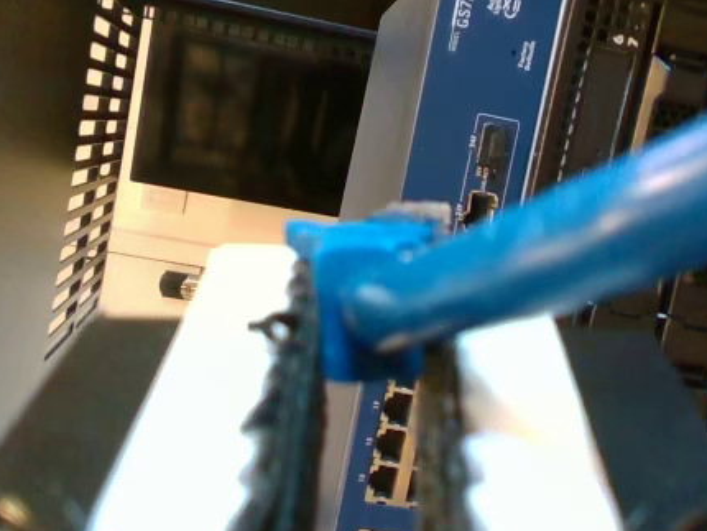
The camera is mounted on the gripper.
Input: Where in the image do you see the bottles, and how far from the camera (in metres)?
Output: Not in view.
